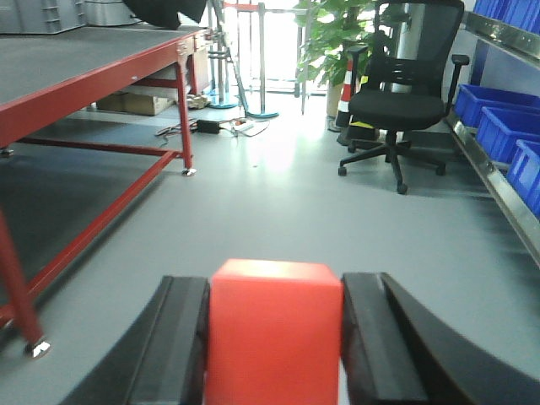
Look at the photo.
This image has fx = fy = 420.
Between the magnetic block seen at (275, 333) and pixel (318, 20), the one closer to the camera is the magnetic block seen at (275, 333).
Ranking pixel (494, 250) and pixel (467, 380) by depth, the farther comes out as pixel (494, 250).
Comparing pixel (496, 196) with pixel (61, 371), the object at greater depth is pixel (496, 196).
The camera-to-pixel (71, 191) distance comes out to 2.24 m.
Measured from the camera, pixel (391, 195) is 2.22 m away.
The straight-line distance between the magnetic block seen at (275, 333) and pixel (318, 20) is 3.33 m.
